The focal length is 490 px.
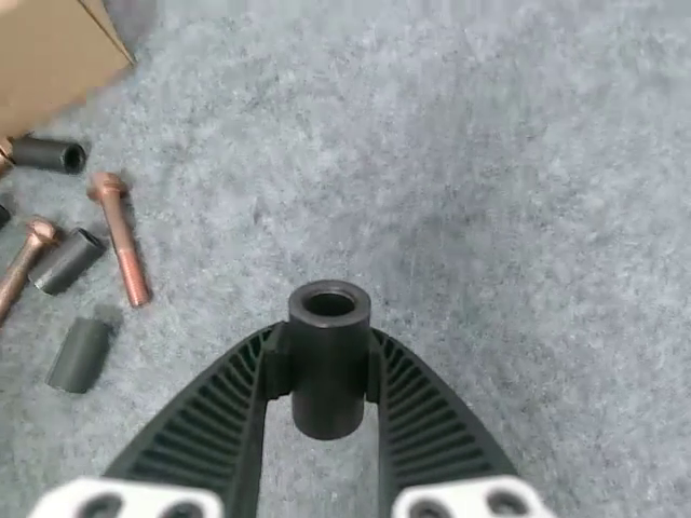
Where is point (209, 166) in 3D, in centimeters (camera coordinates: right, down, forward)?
(-8.1, -5.1, 26.9)

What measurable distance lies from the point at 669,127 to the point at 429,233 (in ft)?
0.43

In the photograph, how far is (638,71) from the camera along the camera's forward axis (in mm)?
256

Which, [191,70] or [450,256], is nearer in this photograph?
[450,256]

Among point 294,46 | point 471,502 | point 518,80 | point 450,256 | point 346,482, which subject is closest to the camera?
point 471,502

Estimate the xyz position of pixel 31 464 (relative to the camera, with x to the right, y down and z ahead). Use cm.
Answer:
(-15.6, 9.9, 23.4)

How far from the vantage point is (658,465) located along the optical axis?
0.664ft

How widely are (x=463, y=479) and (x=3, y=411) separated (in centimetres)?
25.7

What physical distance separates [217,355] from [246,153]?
0.11 meters

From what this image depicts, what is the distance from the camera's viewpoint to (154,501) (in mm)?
71

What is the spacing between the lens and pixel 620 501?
0.658 ft

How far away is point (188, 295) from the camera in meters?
0.25

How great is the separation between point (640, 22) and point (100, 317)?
32.7cm

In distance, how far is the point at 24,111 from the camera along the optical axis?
26.7 cm

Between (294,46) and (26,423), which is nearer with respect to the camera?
(26,423)

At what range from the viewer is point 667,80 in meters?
0.25

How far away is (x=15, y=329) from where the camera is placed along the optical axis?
25.6 centimetres

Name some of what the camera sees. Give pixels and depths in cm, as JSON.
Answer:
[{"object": "box", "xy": [43, 55], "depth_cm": 24.6}, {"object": "black sleeve", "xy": [329, 362], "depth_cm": 11.5}, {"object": "bolt", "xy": [122, 243], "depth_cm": 25.2}]
